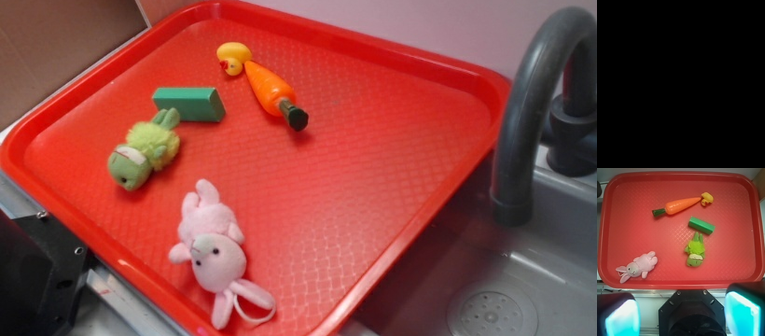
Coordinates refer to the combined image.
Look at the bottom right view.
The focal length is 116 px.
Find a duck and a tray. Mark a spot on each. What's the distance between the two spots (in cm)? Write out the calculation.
Duck: at (707, 198), depth ≈ 28.4 cm
Tray: at (608, 273), depth ≈ 27.3 cm
Gap in the image plane ≈ 30.6 cm
Depth gap = 28.4 - 27.3 = 1.1 cm
Straight-line distance = sqrt(gap in the image plane^2 + depth gap^2) = sqrt(30.6^2 + 1.1^2) = 30.6 cm
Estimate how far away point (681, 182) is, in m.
0.302
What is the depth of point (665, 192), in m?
0.298
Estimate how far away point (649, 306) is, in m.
0.278
